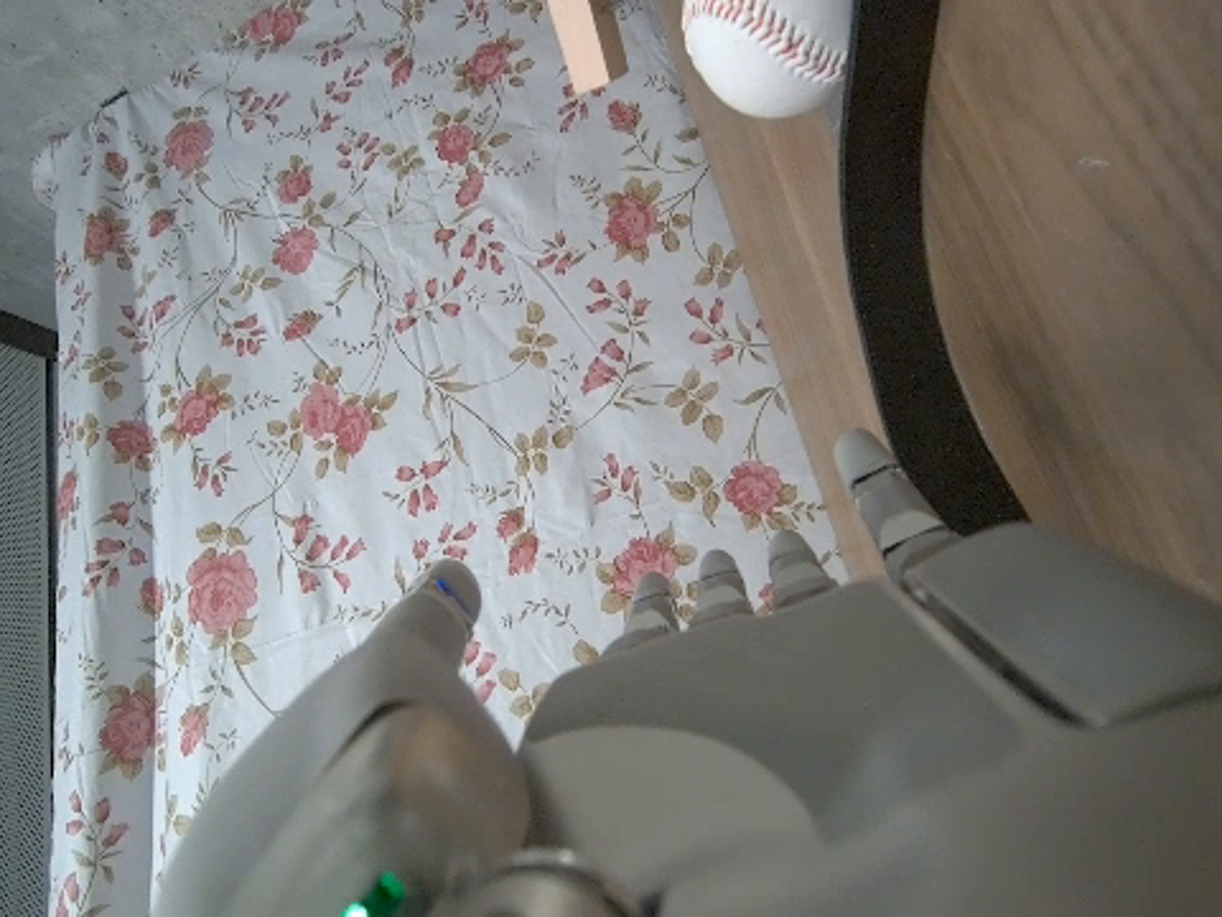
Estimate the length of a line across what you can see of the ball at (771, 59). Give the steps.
Real size ≈ 5.3 cm
Opposite edges: (691, 59), (846, 59)
Size in pixels = 846 − 691 = 155 px
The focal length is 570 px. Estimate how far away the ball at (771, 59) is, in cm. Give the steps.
Distance from the camera = focal length × real size ÷ size in pixels = 570 × 5.3 ÷ 155 = 19.5 cm
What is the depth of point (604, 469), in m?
0.546
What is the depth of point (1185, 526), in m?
0.144
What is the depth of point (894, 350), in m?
0.224
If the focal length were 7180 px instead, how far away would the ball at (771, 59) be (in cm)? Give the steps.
Distance from the camera = focal length × real size ÷ size in pixels = 7180 × 5.3 ÷ 155 = 245.5 cm
